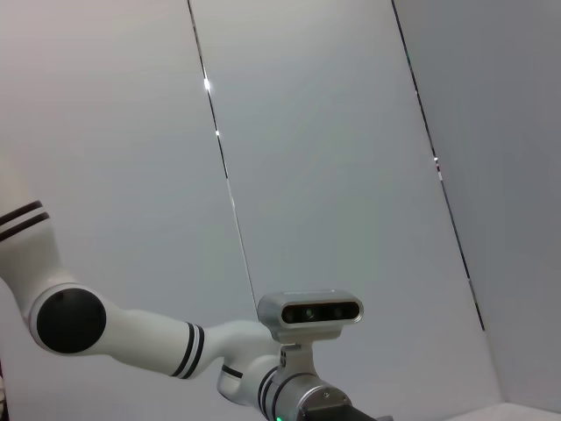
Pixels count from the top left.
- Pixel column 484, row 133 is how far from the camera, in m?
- 0.894 meters
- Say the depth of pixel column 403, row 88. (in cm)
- 105.4 centimeters
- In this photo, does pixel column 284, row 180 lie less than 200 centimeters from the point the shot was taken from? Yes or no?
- yes
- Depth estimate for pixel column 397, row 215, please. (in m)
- 1.003 meters
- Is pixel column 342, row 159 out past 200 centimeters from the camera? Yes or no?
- no
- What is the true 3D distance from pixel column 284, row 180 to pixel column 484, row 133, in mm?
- 353 millimeters
